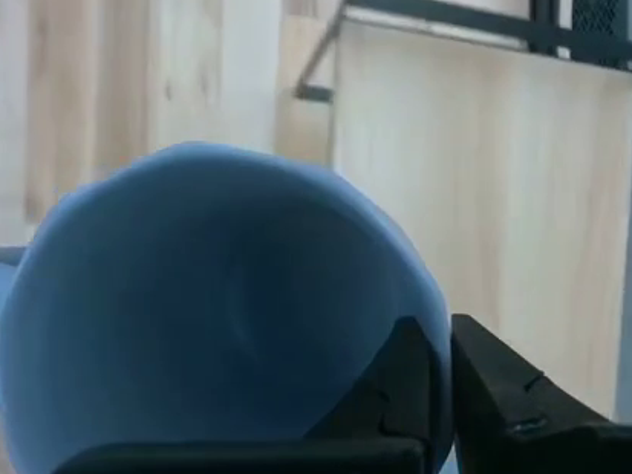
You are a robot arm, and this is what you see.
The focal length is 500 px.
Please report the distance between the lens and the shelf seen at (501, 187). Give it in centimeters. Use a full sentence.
In camera coordinates, the shelf seen at (501, 187) has a depth of 28.4 centimetres.

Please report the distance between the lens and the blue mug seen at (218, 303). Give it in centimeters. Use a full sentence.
In camera coordinates, the blue mug seen at (218, 303) has a depth of 15.4 centimetres.

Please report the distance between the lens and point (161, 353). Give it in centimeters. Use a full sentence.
In camera coordinates, point (161, 353) has a depth of 13.9 centimetres.

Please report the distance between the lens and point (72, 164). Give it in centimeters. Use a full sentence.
In camera coordinates, point (72, 164) has a depth of 38.9 centimetres.

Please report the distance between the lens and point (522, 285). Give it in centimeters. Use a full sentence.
In camera coordinates, point (522, 285) has a depth of 28.7 centimetres.

